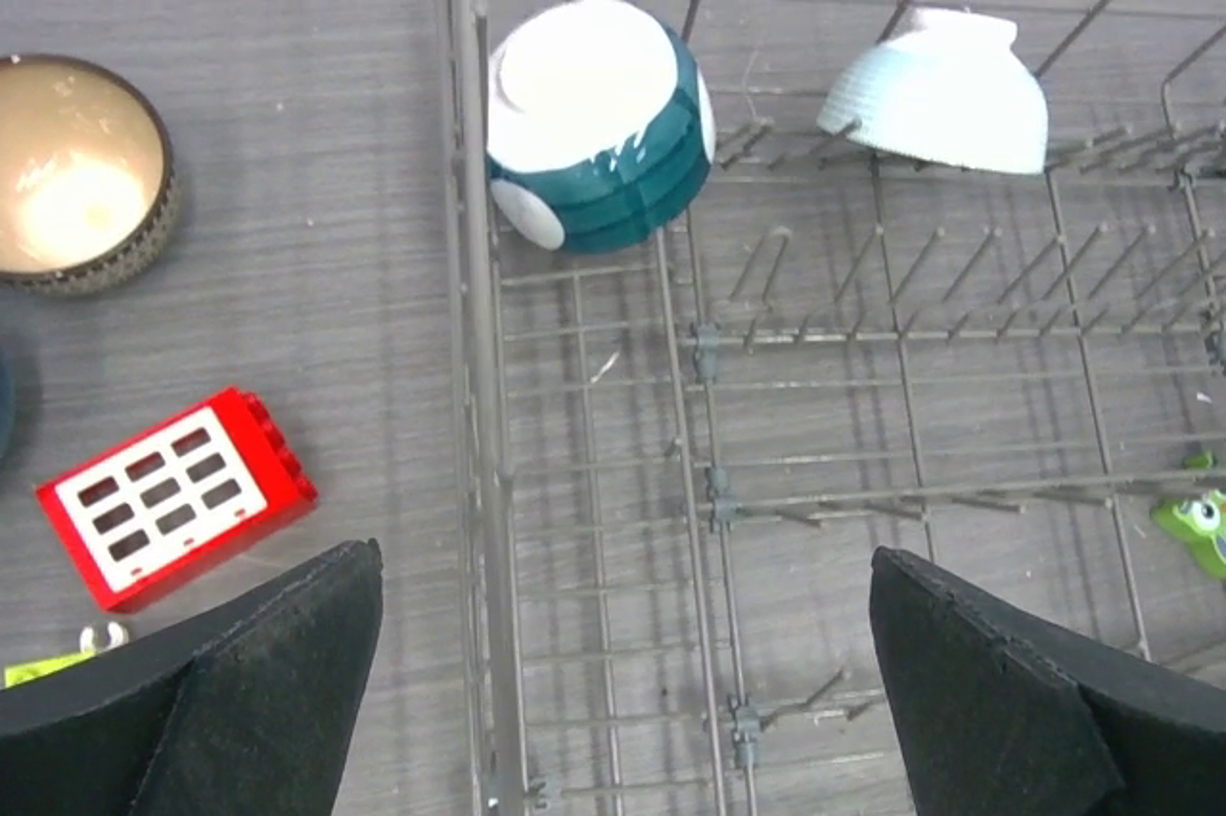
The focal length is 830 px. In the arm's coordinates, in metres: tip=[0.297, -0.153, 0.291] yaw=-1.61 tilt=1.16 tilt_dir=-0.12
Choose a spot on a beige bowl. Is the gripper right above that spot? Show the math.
Beige bowl: at (31, 154)
Where the gripper would land: (539, 652)
Error right in the image ≈ -0.254 m
Error up in the image ≈ 0.230 m
Image right, in the arm's axes = (cos(yaw), sin(yaw)) = (cos(-1.61), sin(-1.61)) = (-0.039, -0.999)
Image up, in the arm's axes = (-sin(yaw), cos(yaw)) = (0.999, -0.039)
Move = error right × image right + error up × image up = -0.254 × (-0.039, -0.999) + 0.230 × (0.999, -0.039) = (0.240, 0.245) m
Target = tip + move = (0.297, -0.153) + (0.240, 0.245) = (0.537, 0.092) m
Distance to move = √(0.240² + 0.245²) = 0.343 m
Lined up (within 0.02 m)? 0.343 ≥ 0.02, so no
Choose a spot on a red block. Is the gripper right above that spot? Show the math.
Red block: at (200, 487)
Where the gripper would land: (539, 652)
Error right in the image ≈ -0.157 m
Error up in the image ≈ 0.070 m
Image right, in the arm's axes = (cos(yaw), sin(yaw)) = (cos(-1.61), sin(-1.61)) = (-0.039, -0.999)
Image up, in the arm's axes = (-sin(yaw), cos(yaw)) = (0.999, -0.039)
Move = error right × image right + error up × image up = -0.157 × (-0.039, -0.999) + 0.070 × (0.999, -0.039) = (0.076, 0.154) m
Target = tip + move = (0.297, -0.153) + (0.076, 0.154) = (0.373, 0.001) m
Distance to move = √(0.076² + 0.154²) = 0.172 m
Lined up (within 0.02 m)? 0.172 ≥ 0.02, so no
